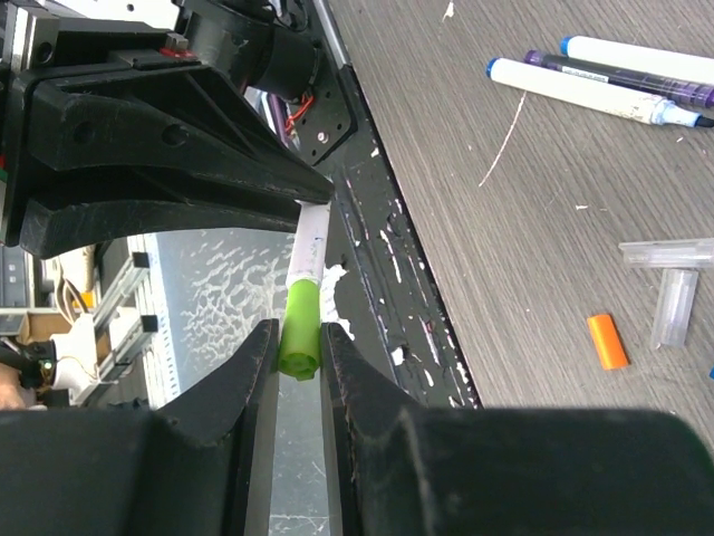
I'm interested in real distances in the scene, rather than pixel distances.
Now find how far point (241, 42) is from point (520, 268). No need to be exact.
Approximately 29 cm.
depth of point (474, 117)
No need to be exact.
Around 36 cm.
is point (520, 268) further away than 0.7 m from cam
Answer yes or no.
no
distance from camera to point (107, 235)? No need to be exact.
Roughly 17 cm.
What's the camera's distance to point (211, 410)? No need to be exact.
8 cm from the camera.
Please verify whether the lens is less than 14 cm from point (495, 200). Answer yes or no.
no
